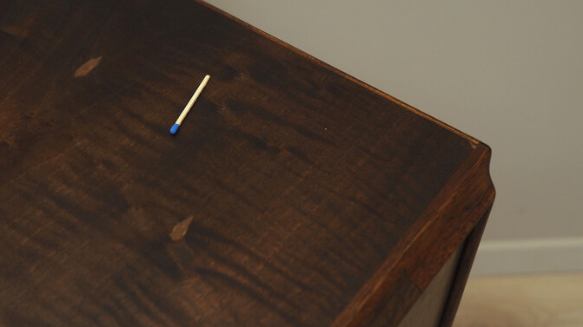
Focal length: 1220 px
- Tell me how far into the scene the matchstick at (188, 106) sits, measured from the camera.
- I'd say 753 millimetres.
